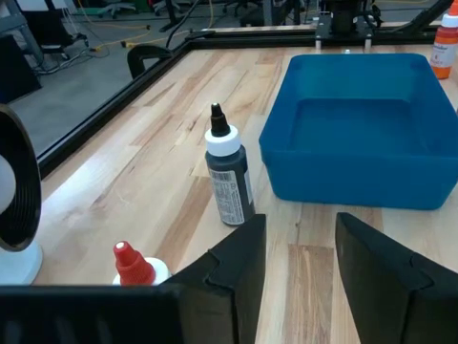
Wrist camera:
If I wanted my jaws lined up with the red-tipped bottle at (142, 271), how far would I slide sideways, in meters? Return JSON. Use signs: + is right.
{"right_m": -0.070}
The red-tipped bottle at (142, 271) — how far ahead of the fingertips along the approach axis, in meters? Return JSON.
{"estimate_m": 0.019}
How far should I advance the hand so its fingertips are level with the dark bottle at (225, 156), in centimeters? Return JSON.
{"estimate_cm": 14.5}
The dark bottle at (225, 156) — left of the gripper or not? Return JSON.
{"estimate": true}
